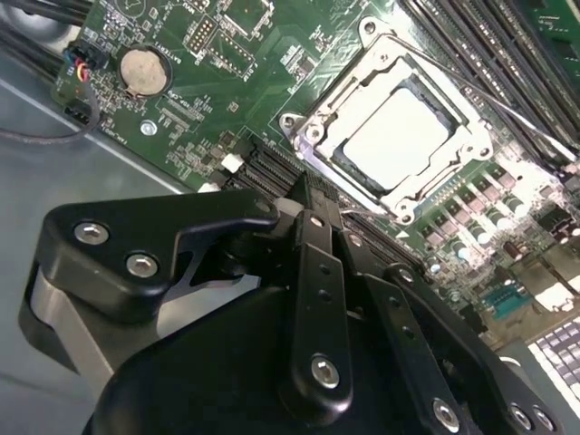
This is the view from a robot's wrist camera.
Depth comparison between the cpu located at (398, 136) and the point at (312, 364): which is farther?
The cpu located at (398, 136).
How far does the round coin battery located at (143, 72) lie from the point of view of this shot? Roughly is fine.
About 16 cm.
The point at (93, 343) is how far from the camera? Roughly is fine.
About 7 cm.
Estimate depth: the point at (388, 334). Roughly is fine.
About 8 cm.
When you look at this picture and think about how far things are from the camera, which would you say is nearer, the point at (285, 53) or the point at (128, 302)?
The point at (128, 302).
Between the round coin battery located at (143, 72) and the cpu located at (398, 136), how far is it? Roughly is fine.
About 13 cm.
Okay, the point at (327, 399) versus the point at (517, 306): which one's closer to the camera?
The point at (327, 399).
